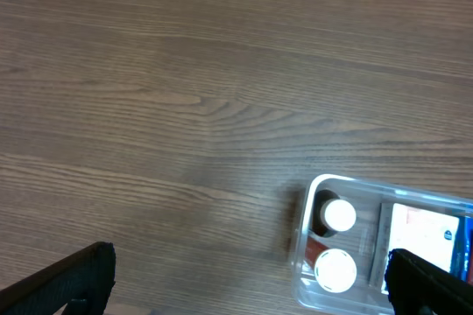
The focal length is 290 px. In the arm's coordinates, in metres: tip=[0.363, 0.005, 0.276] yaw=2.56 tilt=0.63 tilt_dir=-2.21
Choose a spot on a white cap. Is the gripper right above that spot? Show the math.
White cap: pixel (335, 265)
Spot straight below the gripper: (239, 220)
Offset right in the image ≈ 0.077 m
Offset up in the image ≈ -0.030 m
Image right, in the arm's axes = (cos(yaw), sin(yaw)) = (cos(2.56), sin(2.56)) = (-0.836, 0.549)
Image up, in the arm's axes = (-sin(yaw), cos(yaw)) = (-0.549, -0.836)
Move = offset right × image right + offset up × image up = 0.077 × (-0.836, 0.549) + (-0.030) × (-0.549, -0.836) = (-0.048, 0.067) m
Target = tip + move = (0.363, 0.005) + (-0.048, 0.067) = (0.315, 0.072) m
Distance to move = √((-0.048)² + 0.067²) = 0.082 m
Lined up (within 0.02 m)? 0.082 ≥ 0.02, so no
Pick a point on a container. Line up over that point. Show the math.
Container: pixel (363, 300)
Spot straight below the gripper: (239, 220)
Offset right in the image ≈ 0.152 m
Offset up in the image ≈ -0.094 m
Image right, in the arm's axes = (cos(yaw), sin(yaw)) = (cos(2.56), sin(2.56)) = (-0.836, 0.549)
Image up, in the arm's axes = (-sin(yaw), cos(yaw)) = (-0.549, -0.836)
Move = offset right × image right + offset up × image up = 0.152 × (-0.836, 0.549) + (-0.094) × (-0.549, -0.836) = (-0.075, 0.162) m
Target = tip + move = (0.363, 0.005) + (-0.075, 0.162) = (0.288, 0.167) m
Distance to move = √((-0.075)² + 0.162²) = 0.179 m
Lined up before moving (within 0.02 m)? 0.179 ≥ 0.02, so no
